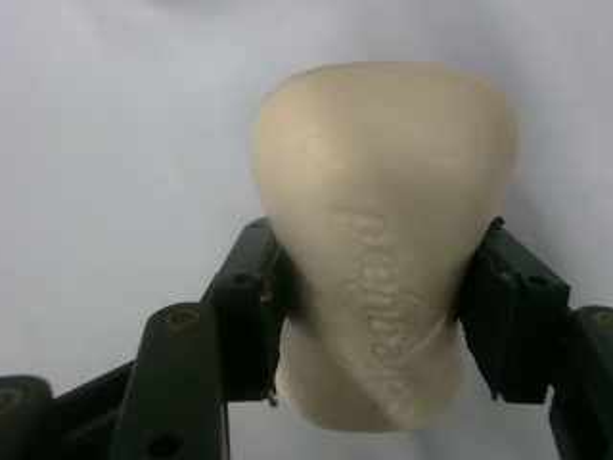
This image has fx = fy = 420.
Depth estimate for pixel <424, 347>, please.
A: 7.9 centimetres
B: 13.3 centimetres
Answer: A
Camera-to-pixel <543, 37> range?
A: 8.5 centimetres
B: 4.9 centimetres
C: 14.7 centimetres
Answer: C
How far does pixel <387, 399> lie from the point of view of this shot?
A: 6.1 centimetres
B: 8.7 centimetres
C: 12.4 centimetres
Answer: B
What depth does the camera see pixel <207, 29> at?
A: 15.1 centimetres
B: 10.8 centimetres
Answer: A
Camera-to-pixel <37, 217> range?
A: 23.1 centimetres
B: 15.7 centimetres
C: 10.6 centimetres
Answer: B
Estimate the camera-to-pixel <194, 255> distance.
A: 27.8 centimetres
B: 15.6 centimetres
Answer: B
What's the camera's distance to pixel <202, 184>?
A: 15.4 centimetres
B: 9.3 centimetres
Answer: A
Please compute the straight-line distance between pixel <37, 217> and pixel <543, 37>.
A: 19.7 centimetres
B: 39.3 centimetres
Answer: A
